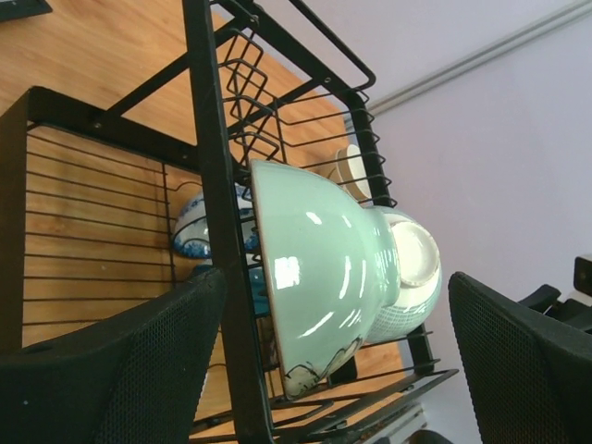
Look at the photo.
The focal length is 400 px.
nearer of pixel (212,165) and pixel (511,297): Pixel (212,165)
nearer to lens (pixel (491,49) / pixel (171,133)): Pixel (171,133)
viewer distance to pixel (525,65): 33.4in
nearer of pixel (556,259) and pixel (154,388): Pixel (154,388)
